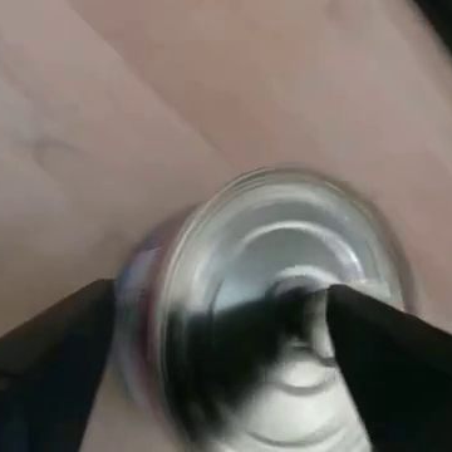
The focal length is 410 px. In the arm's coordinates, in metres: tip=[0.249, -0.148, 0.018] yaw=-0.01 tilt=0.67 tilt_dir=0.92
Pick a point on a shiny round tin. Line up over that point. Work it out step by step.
Shiny round tin: pixel (285, 288)
Spot straight below the gripper: (226, 296)
Error right in the image ≈ 0.013 m
Error up in the image ≈ 0.002 m
Image right, in the arm's axes = (cos(yaw), sin(yaw)) = (cos(-0.01), sin(-0.01)) = (1.000, -0.010)
Image up, in the arm's axes = (-sin(yaw), cos(yaw)) = (0.010, 1.000)
Move = error right × image right + error up × image up = 0.013 × (1.000, -0.010) + 0.002 × (0.010, 1.000) = (0.013, 0.002) m
New position = tip + move = (0.249, -0.148) + (0.013, 0.002) = (0.262, -0.146) m
Length of the move = √(0.013² + 0.002²) = 0.013 m
Already lined up (within 0.02 m)? 0.013 < 0.02, so yes
